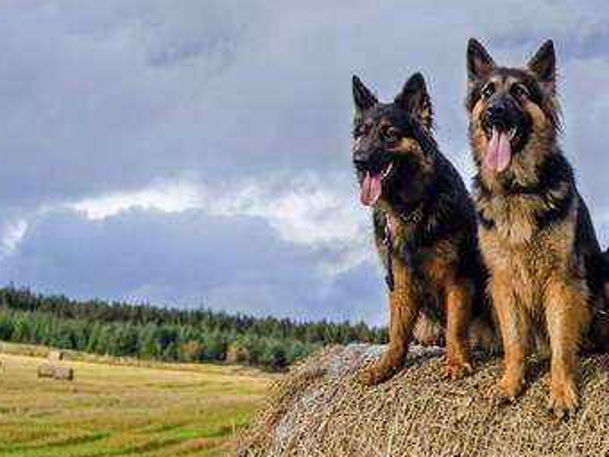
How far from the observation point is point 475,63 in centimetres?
511

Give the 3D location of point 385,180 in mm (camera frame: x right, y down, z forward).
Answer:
(413, -245, 5260)

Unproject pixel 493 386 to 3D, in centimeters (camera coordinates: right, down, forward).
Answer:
(97, 81, 525)

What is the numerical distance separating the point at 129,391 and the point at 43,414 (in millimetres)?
11942

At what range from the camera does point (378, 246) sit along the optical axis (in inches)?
224

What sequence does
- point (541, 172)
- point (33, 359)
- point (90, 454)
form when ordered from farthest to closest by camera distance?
point (33, 359) → point (90, 454) → point (541, 172)

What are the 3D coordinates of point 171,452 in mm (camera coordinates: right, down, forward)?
(-2848, 4822, 22740)

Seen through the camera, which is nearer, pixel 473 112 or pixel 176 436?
pixel 473 112

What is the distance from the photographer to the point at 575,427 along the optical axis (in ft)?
16.1

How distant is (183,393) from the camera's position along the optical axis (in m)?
39.2

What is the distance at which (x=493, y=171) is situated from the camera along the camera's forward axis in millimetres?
4816

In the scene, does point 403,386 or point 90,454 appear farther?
point 90,454

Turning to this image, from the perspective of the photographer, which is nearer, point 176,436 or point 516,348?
point 516,348

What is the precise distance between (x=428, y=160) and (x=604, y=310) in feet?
4.07

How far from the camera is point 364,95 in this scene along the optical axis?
5627mm

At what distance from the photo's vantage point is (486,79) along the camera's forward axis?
4.97 m

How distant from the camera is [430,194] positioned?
210 inches

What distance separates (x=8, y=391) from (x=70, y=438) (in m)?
10.2

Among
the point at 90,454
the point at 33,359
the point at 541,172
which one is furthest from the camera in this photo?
the point at 33,359

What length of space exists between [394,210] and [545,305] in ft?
3.01

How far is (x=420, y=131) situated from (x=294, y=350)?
6468cm

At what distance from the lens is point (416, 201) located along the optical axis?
5315mm

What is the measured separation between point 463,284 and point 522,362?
51 cm
